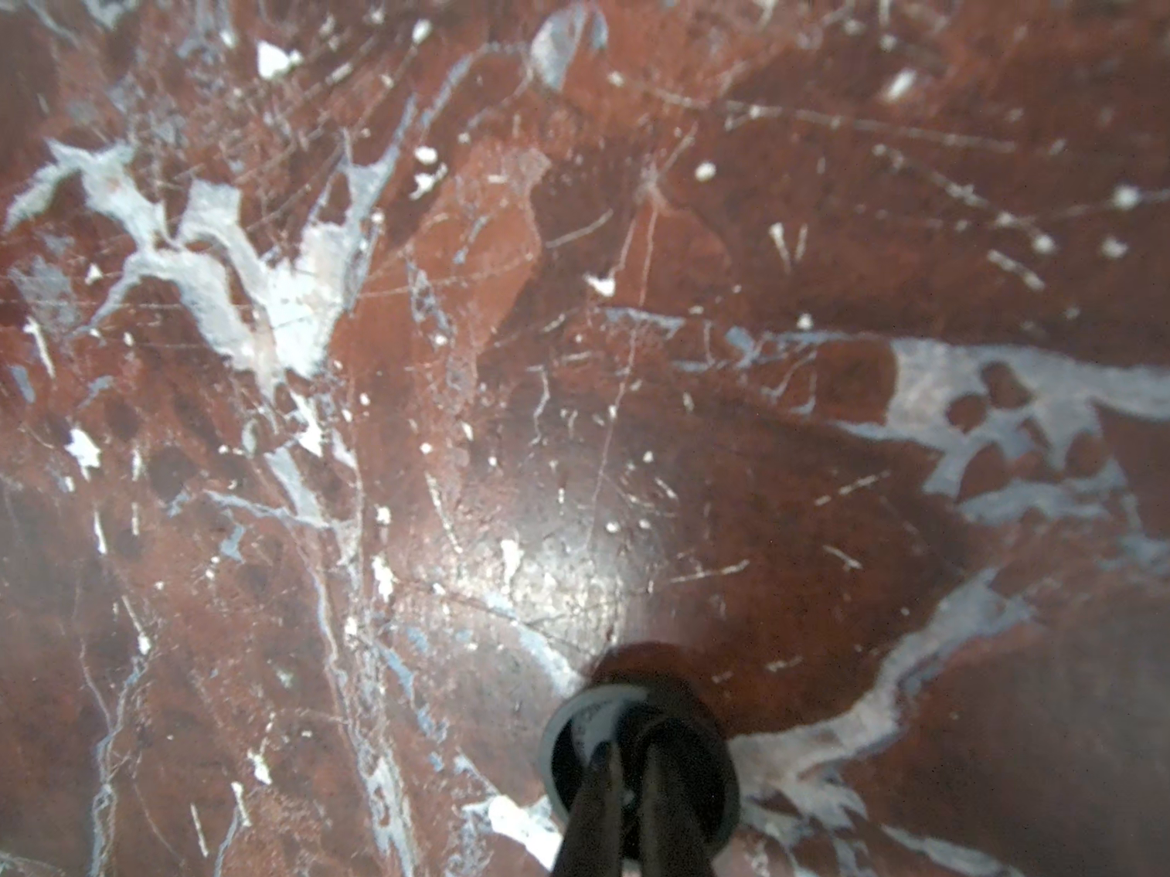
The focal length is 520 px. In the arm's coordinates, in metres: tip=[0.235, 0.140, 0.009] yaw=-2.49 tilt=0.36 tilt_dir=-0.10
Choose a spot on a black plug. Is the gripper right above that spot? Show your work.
Black plug: at (567, 747)
Where the gripper would land: (629, 765)
Offset right in the picture ≈ -0.013 m
Offset up in the picture ≈ 0.000 m
Picture right, in the arm's axes = (cos(yaw), sin(yaw)) = (cos(-2.49), sin(-2.49)) = (-0.795, -0.606)
Picture up, in the arm's axes = (-sin(yaw), cos(yaw)) = (0.606, -0.795)
Move = offset right × picture right + offset up × picture up = -0.013 × (-0.795, -0.606) + 0.000 × (0.606, -0.795) = (0.010, 0.008) m
Goal = tip + move = (0.235, 0.140) + (0.010, 0.008) = (0.245, 0.148) m
Length of the move = √(0.010² + 0.008²) = 0.013 m
Lined up (within 0.02 m)? 0.013 < 0.02, so yes
